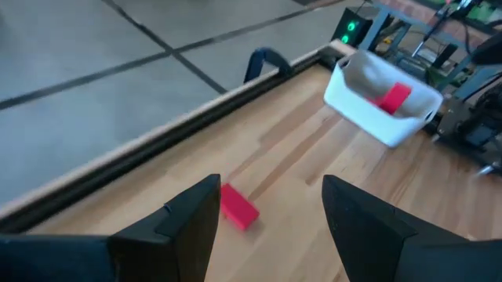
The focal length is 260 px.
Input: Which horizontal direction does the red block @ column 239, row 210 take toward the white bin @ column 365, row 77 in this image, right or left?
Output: right
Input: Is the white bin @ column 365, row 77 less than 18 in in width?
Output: yes
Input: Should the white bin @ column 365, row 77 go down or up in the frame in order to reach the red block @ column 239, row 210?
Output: down
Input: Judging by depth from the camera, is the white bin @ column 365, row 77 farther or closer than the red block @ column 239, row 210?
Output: farther
